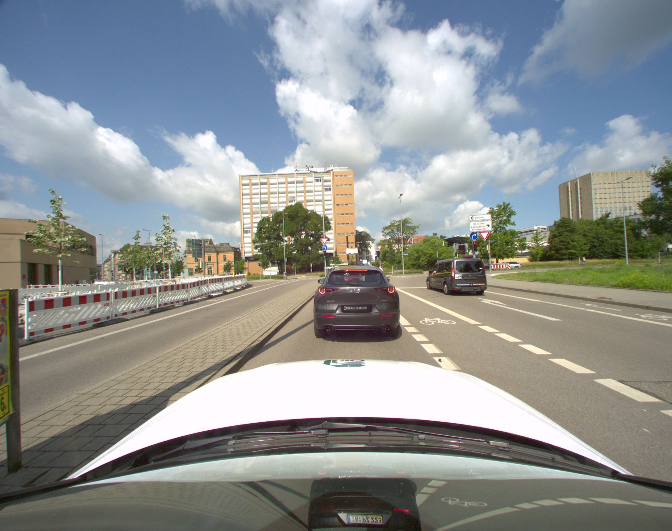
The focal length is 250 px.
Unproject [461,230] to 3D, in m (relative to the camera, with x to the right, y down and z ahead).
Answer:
(9.74, -2.70, 20.32)

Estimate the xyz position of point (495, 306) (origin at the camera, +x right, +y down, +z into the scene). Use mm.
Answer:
(5373, 1463, 8741)

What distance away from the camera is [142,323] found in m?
7.93

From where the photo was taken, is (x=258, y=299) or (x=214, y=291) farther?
(x=214, y=291)

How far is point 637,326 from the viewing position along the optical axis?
18.9 ft

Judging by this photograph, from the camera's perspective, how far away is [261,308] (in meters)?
8.59

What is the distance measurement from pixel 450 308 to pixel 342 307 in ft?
17.6

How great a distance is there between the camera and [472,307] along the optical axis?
8.70 m

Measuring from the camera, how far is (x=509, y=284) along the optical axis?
51.0 ft

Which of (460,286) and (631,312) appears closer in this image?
(631,312)

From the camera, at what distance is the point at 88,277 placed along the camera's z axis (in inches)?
1321

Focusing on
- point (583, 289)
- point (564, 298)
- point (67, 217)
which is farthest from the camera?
point (67, 217)

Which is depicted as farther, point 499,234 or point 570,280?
point 499,234

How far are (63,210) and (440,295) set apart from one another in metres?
19.6

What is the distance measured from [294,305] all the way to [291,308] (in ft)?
1.92

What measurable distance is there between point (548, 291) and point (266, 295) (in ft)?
46.4

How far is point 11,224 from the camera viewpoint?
24524 mm

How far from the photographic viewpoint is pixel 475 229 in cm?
1986

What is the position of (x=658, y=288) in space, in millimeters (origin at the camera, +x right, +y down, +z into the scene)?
(12629, 959, 9988)

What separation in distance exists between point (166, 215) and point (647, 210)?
9684 centimetres

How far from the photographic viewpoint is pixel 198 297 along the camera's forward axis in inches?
536

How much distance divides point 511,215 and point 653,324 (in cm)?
6090

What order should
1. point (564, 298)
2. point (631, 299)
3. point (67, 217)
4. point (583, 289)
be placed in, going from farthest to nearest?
point (67, 217) → point (583, 289) → point (564, 298) → point (631, 299)
